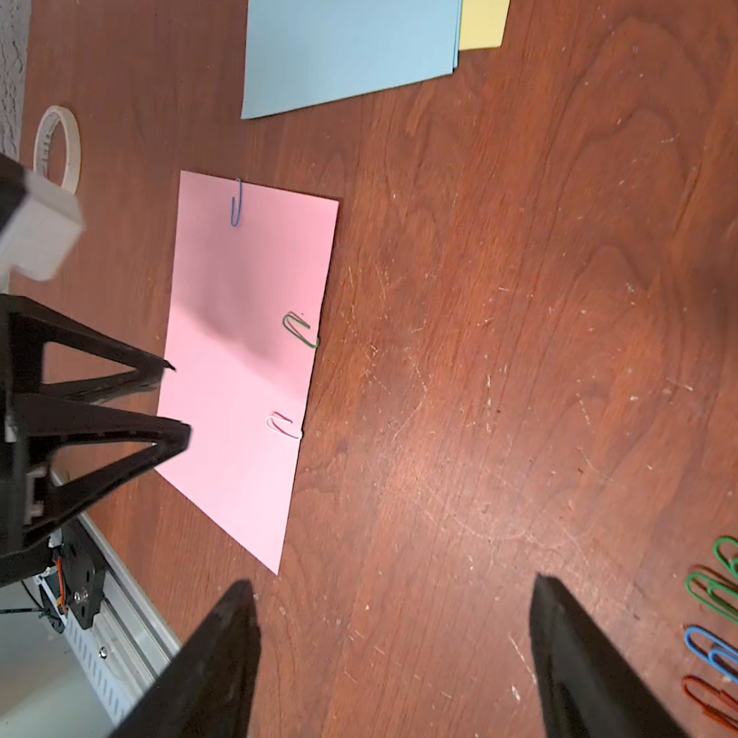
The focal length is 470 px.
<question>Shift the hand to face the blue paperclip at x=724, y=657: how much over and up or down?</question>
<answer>10.5 cm to the right and 6.7 cm down</answer>
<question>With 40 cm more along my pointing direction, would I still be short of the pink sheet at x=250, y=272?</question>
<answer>nope</answer>
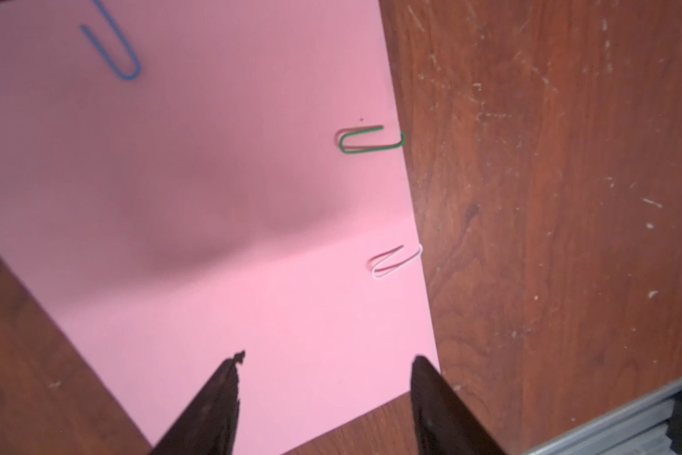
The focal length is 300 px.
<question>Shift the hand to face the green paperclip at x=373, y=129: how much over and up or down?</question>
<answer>1.8 cm to the right and 5.7 cm up</answer>
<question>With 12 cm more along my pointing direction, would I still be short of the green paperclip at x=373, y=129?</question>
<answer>nope</answer>
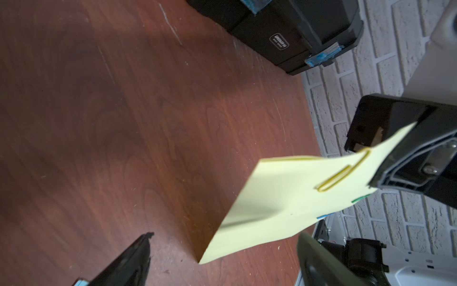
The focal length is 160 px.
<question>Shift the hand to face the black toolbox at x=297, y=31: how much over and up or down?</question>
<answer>13.7 cm to the right and 13.4 cm up</answer>
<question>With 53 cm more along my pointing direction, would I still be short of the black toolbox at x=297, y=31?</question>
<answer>nope</answer>
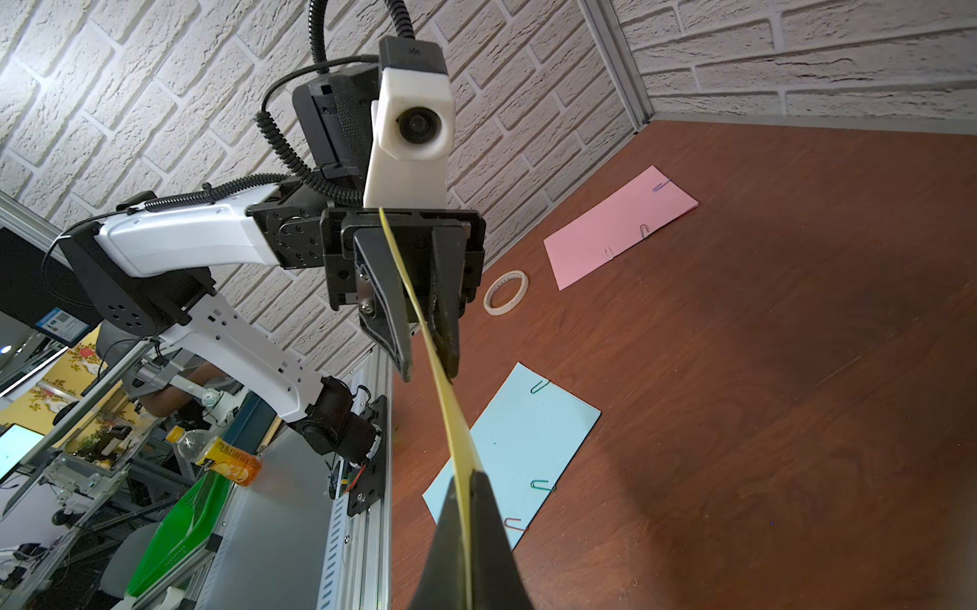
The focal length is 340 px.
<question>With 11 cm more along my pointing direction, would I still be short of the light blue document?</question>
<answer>yep</answer>
